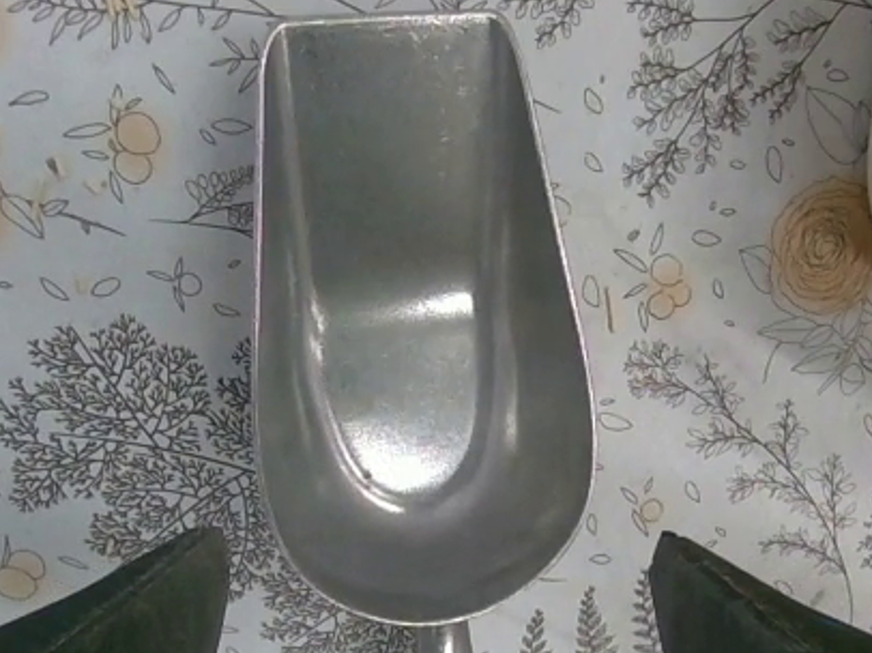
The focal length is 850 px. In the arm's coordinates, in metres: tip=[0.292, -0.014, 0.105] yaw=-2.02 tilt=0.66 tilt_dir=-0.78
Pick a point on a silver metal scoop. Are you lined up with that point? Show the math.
Silver metal scoop: pixel (424, 402)
Where the gripper would land, going straight down: (368, 442)
Offset right in the image ≈ 0.016 m
Offset up in the image ≈ 0.010 m
Image right, in the arm's axes = (cos(yaw), sin(yaw)) = (cos(-2.02), sin(-2.02)) = (-0.434, -0.901)
Image up, in the arm's axes = (-sin(yaw), cos(yaw)) = (0.901, -0.434)
Move = offset right · image right + offset up · image up = 0.016 · (-0.434, -0.901) + 0.010 · (0.901, -0.434) = (0.002, -0.019) m
Target = tip + move = (0.292, -0.014) + (0.002, -0.019) = (0.294, -0.033) m
Distance to move = √(0.002² + (-0.019)²) = 0.019 m
Lined up (within 0.02 m)? 0.019 < 0.02, so yes
